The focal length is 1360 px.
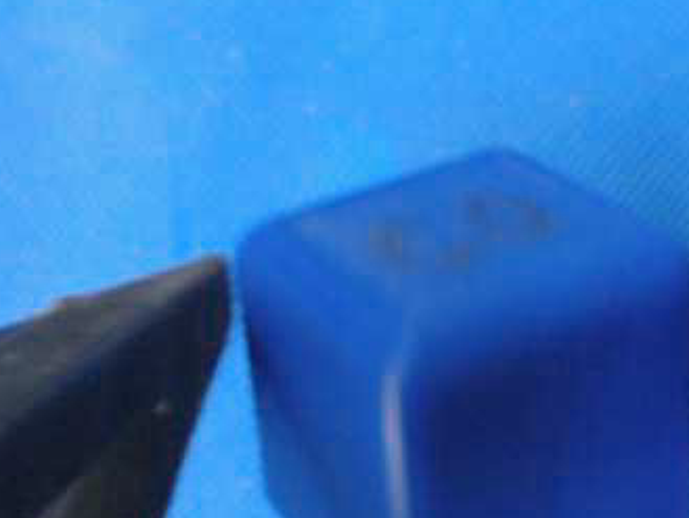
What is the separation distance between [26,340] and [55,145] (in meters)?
0.095

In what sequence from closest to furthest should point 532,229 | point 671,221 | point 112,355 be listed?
point 112,355, point 532,229, point 671,221

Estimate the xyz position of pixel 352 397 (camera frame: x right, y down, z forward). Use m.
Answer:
(0.001, 0.013, 0.129)

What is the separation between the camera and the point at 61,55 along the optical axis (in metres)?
0.214

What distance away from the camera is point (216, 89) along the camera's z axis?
20.7 centimetres

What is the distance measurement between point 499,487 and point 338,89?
87 mm

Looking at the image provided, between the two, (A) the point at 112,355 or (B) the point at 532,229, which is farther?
(B) the point at 532,229

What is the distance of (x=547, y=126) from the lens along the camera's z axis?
19.4 centimetres

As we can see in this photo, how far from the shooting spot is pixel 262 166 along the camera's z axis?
20.3cm

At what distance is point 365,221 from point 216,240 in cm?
6.1

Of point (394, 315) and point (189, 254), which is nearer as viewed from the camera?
point (394, 315)

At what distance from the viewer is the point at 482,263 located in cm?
13.4

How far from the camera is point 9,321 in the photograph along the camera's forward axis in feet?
0.680

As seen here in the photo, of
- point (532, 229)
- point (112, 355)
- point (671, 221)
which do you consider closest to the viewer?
point (112, 355)

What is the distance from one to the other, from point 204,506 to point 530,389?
79 millimetres

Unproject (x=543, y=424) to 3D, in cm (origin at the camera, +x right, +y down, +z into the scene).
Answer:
(1.9, 1.6, 13.1)

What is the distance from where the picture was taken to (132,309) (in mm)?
131

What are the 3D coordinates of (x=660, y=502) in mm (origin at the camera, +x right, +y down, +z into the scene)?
(34, 26, 144)

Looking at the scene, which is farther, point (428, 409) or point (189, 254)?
point (189, 254)

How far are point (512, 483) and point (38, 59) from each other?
11.7cm

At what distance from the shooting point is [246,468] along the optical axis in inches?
7.65

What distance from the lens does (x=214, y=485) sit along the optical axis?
195 millimetres

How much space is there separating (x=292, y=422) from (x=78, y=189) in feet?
0.251
